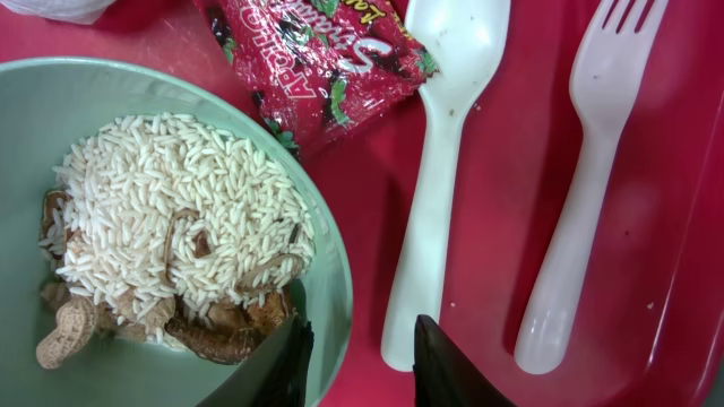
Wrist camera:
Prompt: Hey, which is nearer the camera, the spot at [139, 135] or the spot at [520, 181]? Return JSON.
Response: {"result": "spot at [139, 135]"}

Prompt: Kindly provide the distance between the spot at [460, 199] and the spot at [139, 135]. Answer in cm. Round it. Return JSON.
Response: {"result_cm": 11}

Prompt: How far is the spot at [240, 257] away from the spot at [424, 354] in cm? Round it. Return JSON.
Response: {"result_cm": 7}

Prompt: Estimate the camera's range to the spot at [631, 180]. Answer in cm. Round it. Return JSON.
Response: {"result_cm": 14}

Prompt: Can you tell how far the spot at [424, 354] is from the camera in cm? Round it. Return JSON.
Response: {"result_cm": 8}

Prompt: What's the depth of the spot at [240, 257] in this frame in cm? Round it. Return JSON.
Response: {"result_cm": 12}

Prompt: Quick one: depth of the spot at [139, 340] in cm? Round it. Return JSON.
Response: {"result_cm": 13}

